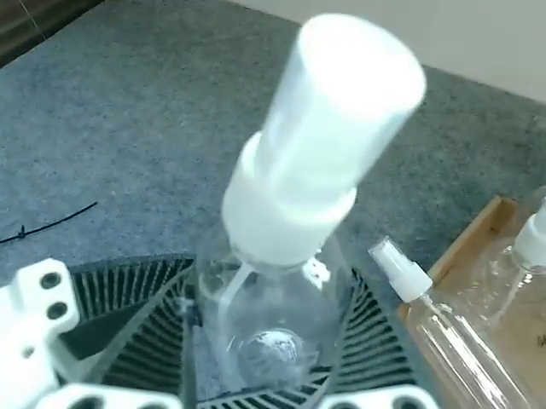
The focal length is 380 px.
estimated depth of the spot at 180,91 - 46.1 cm.
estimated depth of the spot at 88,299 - 10.4 cm.
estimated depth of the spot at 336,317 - 10.4 cm.
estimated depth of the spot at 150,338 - 8.8 cm.
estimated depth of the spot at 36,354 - 9.0 cm.
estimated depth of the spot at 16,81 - 51.0 cm.
